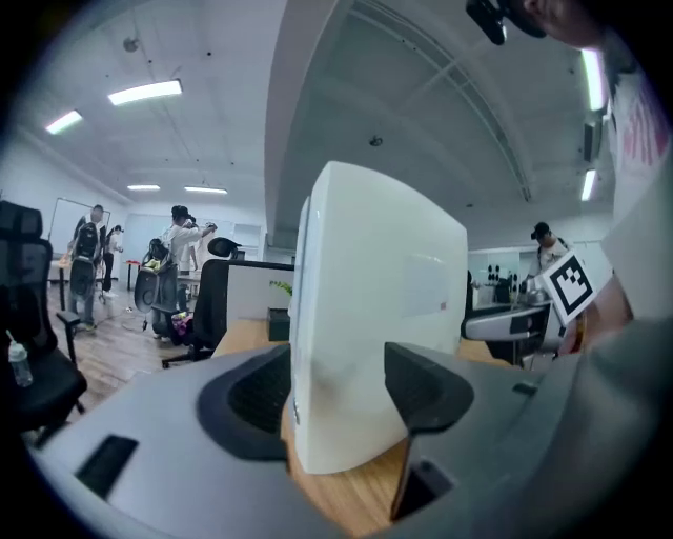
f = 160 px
**Question:** what's the real distance the surface at <271, 234> to the surface at <366, 130>
[1] 7.1 m
[2] 2.3 m
[3] 4.0 m
[4] 12.6 m
**Answer:** 3

**Question:** Compared with the surface at <271, 234>, is the surface at <382, 167> farther from the camera?
[1] Yes
[2] No
**Answer:** 2

**Question:** Which is the closer of the two, the surface at <372, 322> or the surface at <429, 296>?
[1] the surface at <429, 296>
[2] the surface at <372, 322>
**Answer:** 2

**Question:** what depth is the surface at <366, 130> at
[1] 1.1 m
[2] 0.3 m
[3] 2.2 m
[4] 0.6 m
**Answer:** 3

